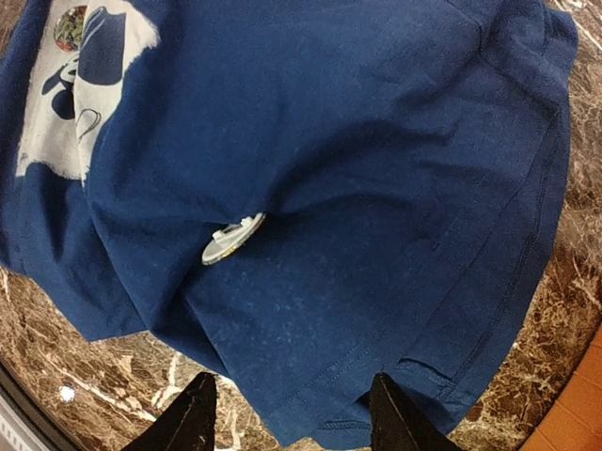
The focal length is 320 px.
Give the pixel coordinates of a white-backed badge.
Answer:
[232,239]

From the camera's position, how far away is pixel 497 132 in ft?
0.578

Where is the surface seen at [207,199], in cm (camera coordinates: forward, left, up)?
(16.5, 4.4, 1.4)

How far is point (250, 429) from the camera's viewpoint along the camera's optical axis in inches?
7.58

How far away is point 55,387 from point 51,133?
8.53 inches

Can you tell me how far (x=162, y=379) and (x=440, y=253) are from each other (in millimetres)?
204

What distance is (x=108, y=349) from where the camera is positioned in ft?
0.666

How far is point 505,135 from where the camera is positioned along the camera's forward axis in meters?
0.176

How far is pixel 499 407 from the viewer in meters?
0.176

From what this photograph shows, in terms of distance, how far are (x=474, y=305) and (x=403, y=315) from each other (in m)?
0.051

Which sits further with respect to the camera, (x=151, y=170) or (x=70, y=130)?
(x=70, y=130)

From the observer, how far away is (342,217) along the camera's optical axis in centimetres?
17.3

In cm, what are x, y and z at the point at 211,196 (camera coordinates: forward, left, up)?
(16.5, 4.2, 1.5)

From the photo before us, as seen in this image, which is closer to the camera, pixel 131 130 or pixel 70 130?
pixel 131 130

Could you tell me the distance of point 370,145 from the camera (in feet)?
0.539

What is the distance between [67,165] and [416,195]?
0.746 feet

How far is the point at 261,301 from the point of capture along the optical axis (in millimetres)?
175
